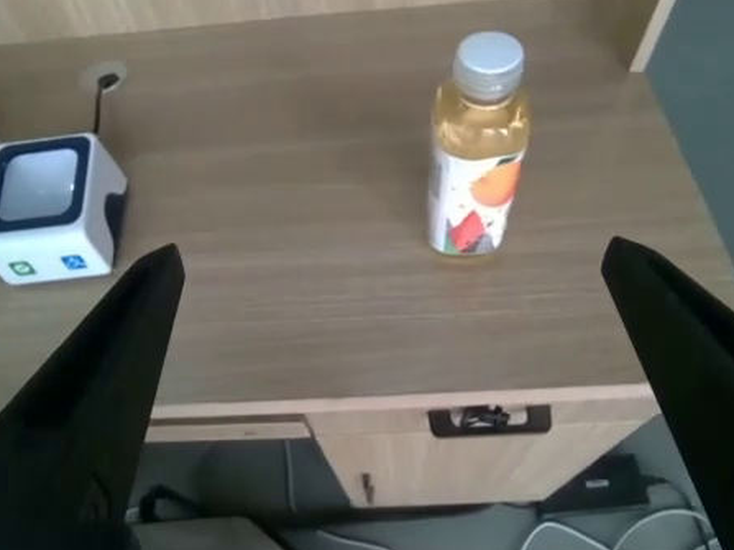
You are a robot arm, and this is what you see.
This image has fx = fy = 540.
[INFO] grip width for the yellow juice bottle: 5.9 centimeters
[INFO] direct distance the white barcode scanner–the yellow juice bottle: 34.4 centimeters
[INFO] the yellow juice bottle depth: 33.5 centimeters
[INFO] depth to the white barcode scanner: 44.4 centimeters
